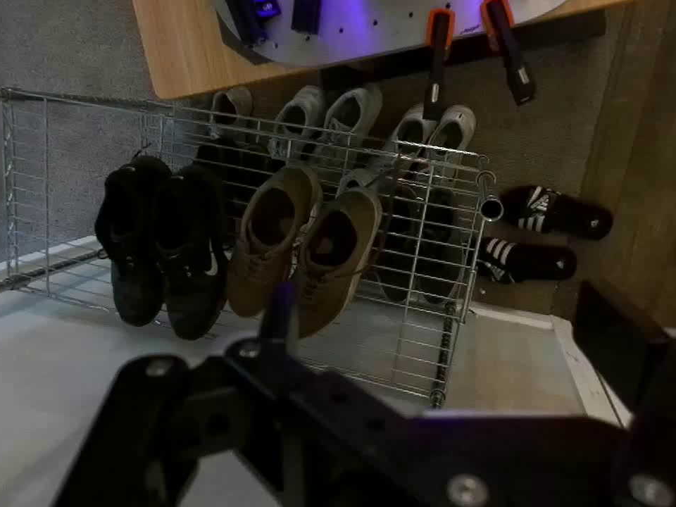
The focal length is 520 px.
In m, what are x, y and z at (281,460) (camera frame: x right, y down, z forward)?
(-0.011, 0.041, 0.102)

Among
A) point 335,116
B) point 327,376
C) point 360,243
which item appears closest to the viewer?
point 327,376

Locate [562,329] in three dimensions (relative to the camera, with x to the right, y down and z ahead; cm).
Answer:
(55.4, 18.9, 127.1)

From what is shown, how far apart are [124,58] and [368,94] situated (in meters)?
0.735

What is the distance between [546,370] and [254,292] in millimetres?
623

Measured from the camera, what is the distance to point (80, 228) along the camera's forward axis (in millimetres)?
1629

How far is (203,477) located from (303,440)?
25.35 inches

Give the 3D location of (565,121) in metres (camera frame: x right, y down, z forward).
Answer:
(0.559, -0.324, 1.264)

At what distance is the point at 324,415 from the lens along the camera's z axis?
0.285 ft

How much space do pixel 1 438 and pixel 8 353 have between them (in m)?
0.246

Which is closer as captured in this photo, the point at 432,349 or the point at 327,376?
the point at 327,376

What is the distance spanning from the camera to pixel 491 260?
134.1 centimetres

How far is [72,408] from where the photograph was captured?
75.4 cm

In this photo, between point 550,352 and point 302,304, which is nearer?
point 302,304

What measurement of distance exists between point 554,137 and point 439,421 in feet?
4.366

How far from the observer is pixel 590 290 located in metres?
0.151

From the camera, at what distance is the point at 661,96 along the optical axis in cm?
120.1

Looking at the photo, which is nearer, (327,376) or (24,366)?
(327,376)

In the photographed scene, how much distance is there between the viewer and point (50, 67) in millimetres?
1525

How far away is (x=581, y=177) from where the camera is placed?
128.6 centimetres

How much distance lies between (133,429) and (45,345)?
965 mm

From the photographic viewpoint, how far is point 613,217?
129.0 cm

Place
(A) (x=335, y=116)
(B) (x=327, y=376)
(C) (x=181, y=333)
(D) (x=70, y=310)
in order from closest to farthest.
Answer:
(B) (x=327, y=376) < (C) (x=181, y=333) < (D) (x=70, y=310) < (A) (x=335, y=116)
